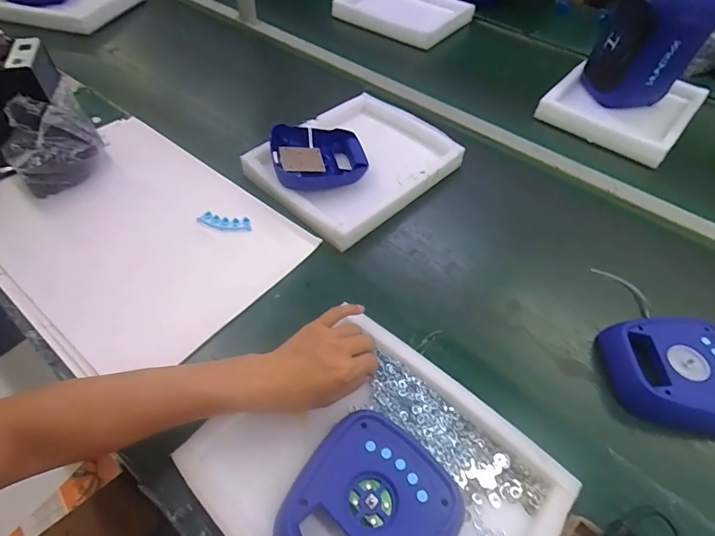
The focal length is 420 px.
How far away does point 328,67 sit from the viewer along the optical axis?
1294 millimetres

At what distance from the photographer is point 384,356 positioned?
552mm

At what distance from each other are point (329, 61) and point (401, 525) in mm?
1200

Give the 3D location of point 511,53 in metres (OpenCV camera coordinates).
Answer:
(0.453, -0.635, 1.248)

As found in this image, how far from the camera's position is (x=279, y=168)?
739 millimetres

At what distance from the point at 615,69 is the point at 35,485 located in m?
1.483

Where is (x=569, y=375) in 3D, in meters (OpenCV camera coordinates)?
(0.302, 0.153, 0.608)

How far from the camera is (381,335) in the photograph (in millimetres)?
556

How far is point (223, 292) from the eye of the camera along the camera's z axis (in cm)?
92.0

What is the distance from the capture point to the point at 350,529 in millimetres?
420

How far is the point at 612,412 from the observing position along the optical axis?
57.1cm

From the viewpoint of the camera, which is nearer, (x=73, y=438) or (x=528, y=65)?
(x=73, y=438)

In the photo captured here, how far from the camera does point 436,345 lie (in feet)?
2.002

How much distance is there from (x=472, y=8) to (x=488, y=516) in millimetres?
1348

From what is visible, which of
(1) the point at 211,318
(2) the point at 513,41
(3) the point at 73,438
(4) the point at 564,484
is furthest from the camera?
(2) the point at 513,41

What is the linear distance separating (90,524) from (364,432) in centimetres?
69.0

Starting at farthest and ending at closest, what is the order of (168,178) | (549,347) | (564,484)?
(168,178) > (549,347) > (564,484)

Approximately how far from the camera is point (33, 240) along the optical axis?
2.490 ft

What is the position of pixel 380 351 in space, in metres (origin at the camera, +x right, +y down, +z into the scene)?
(0.030, 0.109, 0.552)

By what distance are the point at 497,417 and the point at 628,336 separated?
0.240 m

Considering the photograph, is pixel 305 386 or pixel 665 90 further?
pixel 665 90

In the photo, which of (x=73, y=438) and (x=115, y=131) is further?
(x=115, y=131)

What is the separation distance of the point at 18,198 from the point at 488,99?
3.996 ft
